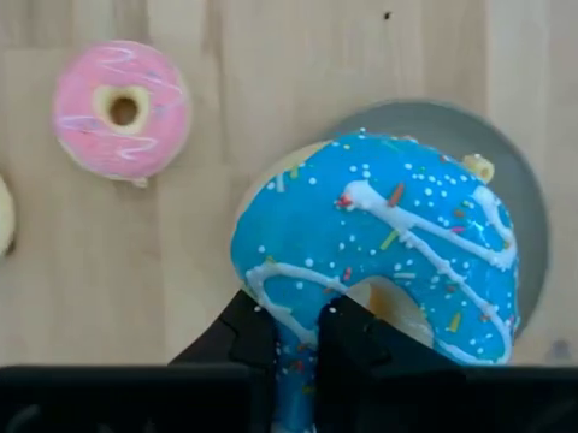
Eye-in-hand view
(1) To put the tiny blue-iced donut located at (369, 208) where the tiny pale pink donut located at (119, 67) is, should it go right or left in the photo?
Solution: left
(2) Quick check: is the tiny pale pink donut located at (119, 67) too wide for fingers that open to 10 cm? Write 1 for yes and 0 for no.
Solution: 0
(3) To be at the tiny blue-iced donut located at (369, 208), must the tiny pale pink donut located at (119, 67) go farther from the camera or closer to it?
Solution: closer
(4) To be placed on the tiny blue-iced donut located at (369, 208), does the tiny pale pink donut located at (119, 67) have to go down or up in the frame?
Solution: down
